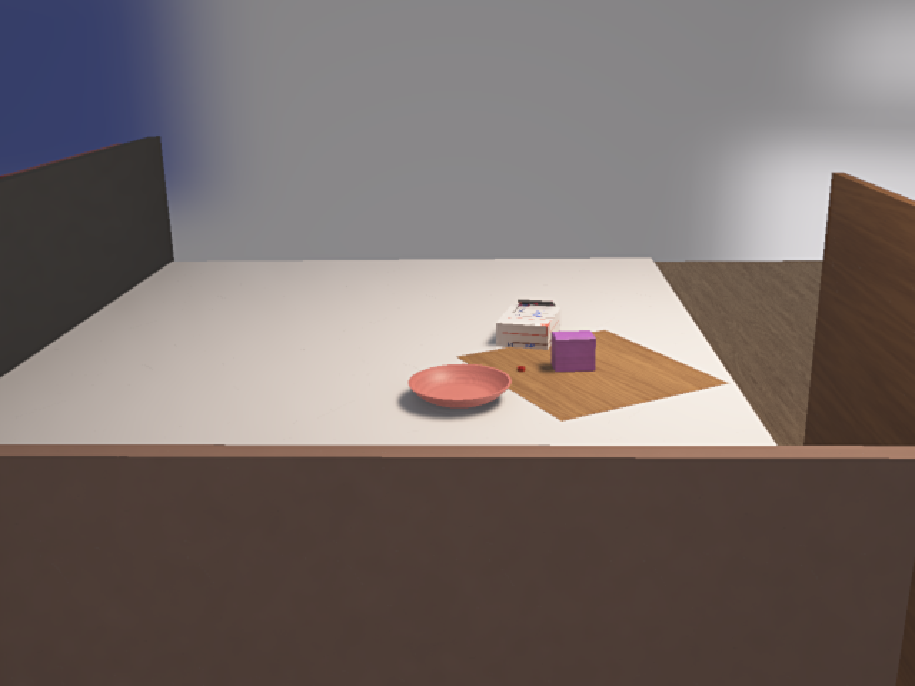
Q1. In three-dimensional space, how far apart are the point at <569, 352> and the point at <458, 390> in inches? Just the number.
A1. 6.1

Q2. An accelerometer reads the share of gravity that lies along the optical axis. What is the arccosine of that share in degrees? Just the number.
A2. 72

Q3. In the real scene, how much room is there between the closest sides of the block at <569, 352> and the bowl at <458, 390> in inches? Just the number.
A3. 3.3

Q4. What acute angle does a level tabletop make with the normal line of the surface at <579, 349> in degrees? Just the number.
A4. 0

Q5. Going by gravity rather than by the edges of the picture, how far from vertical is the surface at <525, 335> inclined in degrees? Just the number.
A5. 0

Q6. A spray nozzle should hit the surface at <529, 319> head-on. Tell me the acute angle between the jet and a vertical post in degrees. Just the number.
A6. 2

